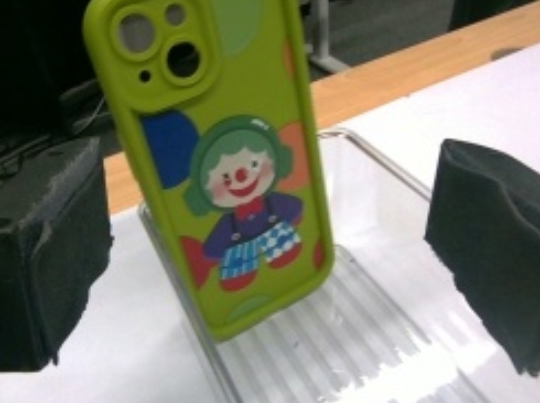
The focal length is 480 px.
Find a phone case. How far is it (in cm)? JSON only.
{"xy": [190, 27], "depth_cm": 16.0}
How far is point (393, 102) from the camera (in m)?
0.367
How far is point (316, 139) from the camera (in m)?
0.200
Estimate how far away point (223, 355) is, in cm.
21.4
